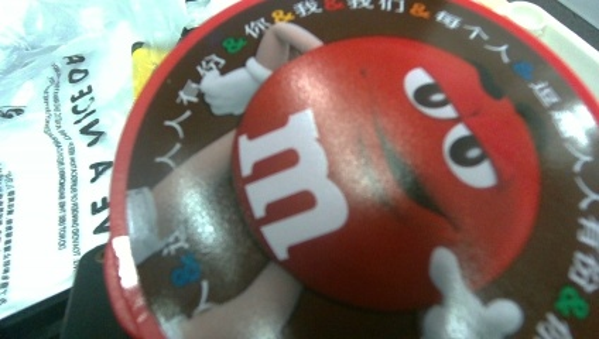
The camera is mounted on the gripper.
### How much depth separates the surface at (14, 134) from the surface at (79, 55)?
0.03 m

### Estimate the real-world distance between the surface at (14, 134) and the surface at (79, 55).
0.07 m

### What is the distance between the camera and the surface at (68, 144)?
0.19 m

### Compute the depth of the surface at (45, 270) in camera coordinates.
0.15 m

